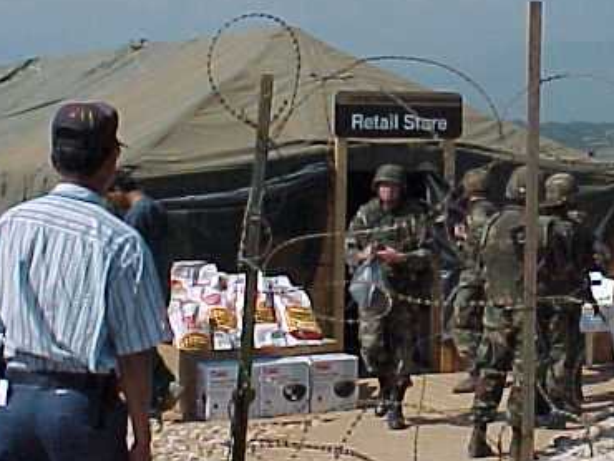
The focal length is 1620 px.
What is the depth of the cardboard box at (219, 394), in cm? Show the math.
Opposite edges: (217, 360), (215, 420)
True span ≈ 37.2 cm
Span in pixels = sqrt((217 - 215)^2 + (420 - 360)^2) = 60 px
Distance = focal length * true span / span in pixels = 1620 * 37.2 / 60 = 1004.4 cm
